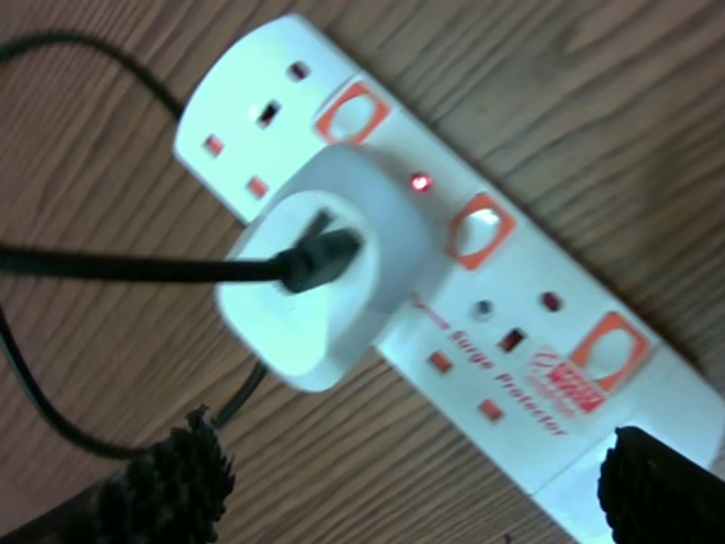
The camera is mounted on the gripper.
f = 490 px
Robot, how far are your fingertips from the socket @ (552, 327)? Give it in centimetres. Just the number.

6.8

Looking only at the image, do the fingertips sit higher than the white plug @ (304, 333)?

no

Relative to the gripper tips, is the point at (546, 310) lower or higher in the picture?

higher

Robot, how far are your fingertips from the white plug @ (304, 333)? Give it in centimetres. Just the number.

5.2

